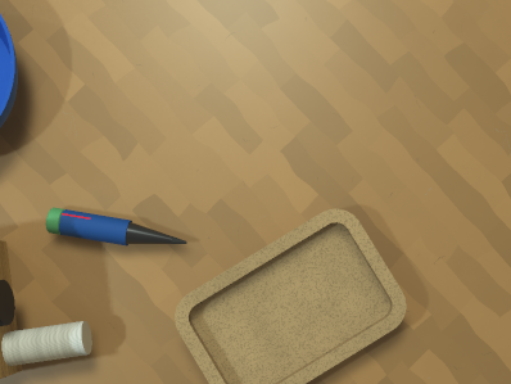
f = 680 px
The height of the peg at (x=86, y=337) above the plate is 5.0 cm.
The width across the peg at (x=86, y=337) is 2.2 cm.
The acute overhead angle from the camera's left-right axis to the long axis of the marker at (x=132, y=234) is 10°.
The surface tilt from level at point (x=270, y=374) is 0°.
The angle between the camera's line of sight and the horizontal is 83°.
